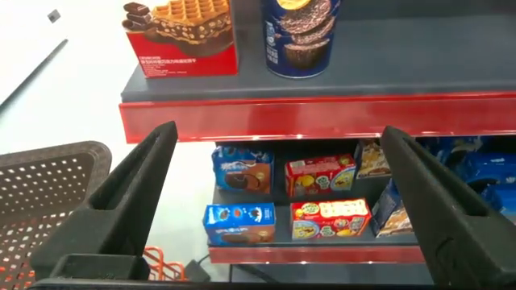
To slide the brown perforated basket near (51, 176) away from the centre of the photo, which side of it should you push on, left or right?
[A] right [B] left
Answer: [A] right
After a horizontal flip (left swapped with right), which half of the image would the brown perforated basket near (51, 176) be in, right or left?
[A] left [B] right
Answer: [B] right
